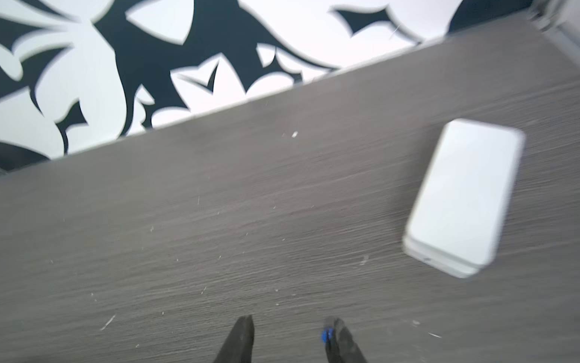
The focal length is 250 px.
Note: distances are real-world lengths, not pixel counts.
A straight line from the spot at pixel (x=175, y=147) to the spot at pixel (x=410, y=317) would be 47.0 centimeters long.
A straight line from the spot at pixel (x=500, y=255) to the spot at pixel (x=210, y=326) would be 32.9 centimeters long.
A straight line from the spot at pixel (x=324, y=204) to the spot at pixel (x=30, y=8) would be 50.6 centimeters long.
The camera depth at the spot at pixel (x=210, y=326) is 30.2 centimeters.
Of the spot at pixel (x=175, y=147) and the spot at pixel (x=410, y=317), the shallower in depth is the spot at pixel (x=410, y=317).
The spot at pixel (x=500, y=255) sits 24.7 centimeters from the camera.
